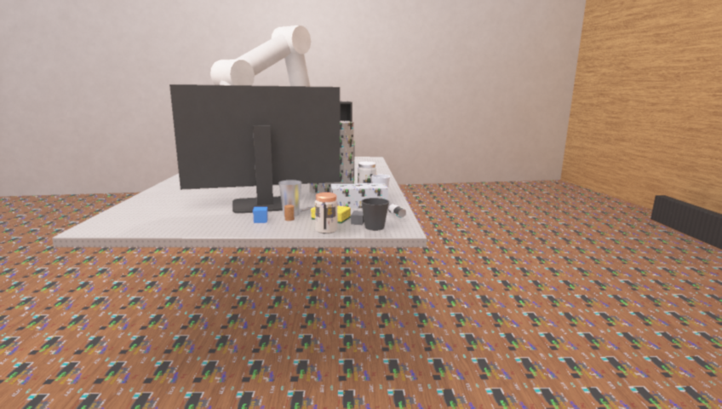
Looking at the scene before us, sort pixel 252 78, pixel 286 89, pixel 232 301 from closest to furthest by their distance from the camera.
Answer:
pixel 286 89
pixel 252 78
pixel 232 301

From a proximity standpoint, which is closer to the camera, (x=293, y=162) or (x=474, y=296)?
(x=293, y=162)

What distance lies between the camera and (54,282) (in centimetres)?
221.3

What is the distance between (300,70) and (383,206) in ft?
2.597

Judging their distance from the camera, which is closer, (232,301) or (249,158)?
(249,158)

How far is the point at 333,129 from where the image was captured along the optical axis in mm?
1484

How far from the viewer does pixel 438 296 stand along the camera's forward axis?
2127 mm

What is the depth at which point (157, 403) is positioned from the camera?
54.38 inches

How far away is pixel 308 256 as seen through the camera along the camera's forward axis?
260.9 cm

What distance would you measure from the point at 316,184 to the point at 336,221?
46.5 centimetres

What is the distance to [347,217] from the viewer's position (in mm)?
1341

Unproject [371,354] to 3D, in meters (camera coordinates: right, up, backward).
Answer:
(0.042, -0.589, -1.655)

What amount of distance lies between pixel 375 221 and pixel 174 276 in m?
1.549

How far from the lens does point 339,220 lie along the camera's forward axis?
1.298 metres

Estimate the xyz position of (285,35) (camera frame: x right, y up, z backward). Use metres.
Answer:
(-0.291, 0.654, -1.625)

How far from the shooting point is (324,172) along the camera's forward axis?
1515mm

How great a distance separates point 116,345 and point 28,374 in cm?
28.0
